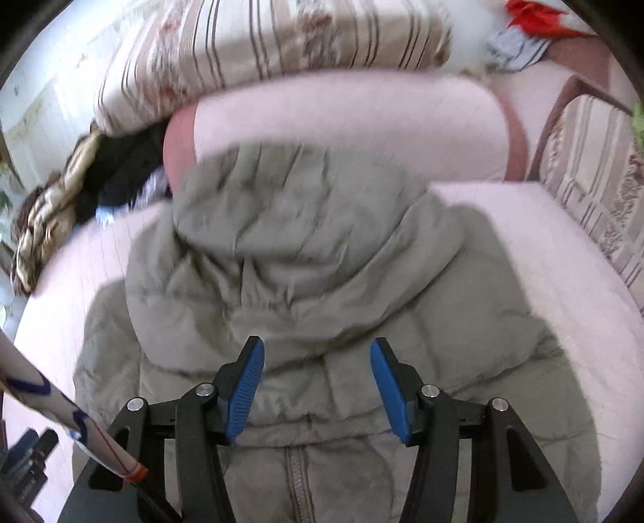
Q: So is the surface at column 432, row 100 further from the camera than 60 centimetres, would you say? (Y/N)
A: N
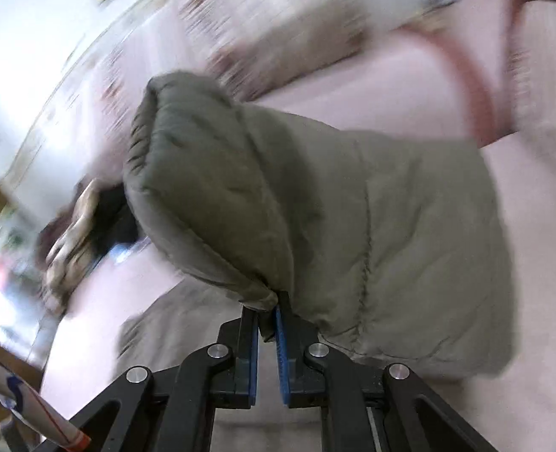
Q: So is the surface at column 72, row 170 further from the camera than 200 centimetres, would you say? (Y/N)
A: N
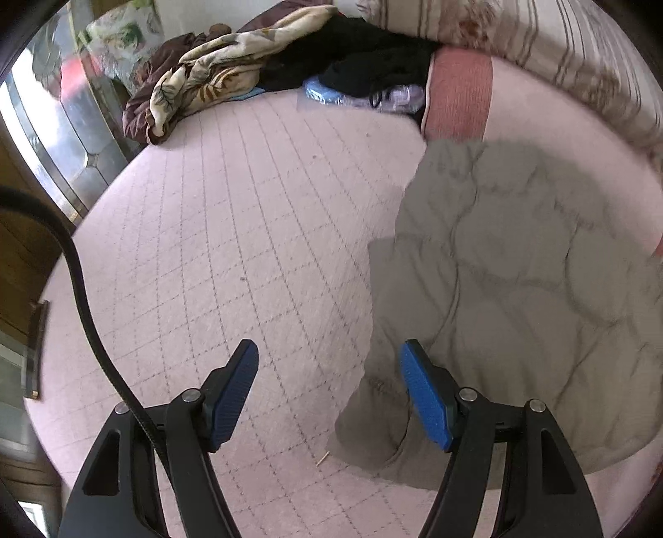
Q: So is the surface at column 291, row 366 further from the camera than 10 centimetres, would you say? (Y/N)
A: Y
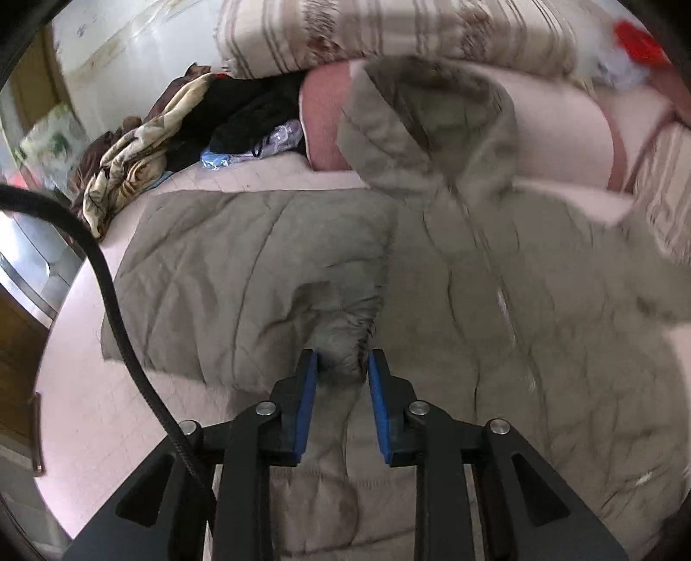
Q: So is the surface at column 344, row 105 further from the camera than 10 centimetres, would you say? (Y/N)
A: Y
